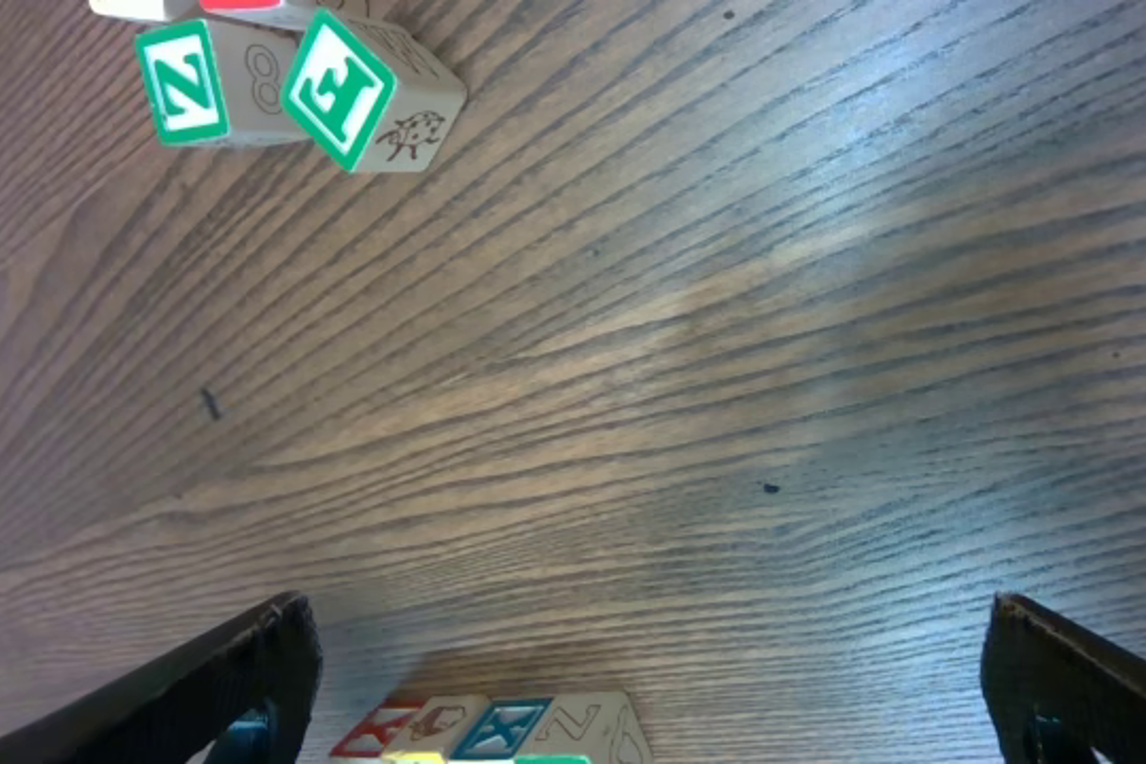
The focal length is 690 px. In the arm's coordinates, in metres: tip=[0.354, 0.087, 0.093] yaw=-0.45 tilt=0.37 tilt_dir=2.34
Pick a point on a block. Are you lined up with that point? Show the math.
Block: at (372, 96)
Where the gripper would land: (778, 403)
Gap right in the image ~ -0.100 m
Gap up in the image ~ 0.078 m
Image right, in the arm's axes = (cos(yaw), sin(yaw)) = (cos(-0.45), sin(-0.45)) = (0.900, -0.435)
Image up, in the arm's axes = (-sin(yaw), cos(yaw)) = (0.435, 0.900)
Move = gap right * image right + gap up * image up = -0.100 * (0.900, -0.435) + 0.078 * (0.435, 0.900) = (-0.056, 0.114) m
Target = tip + move = (0.354, 0.087) + (-0.056, 0.114) = (0.298, 0.201) m
Length of the move = sqrt((-0.056)**2 + 0.114**2) = 0.127 m
Lined up (within 0.02 m)? 0.127 >= 0.02, so no
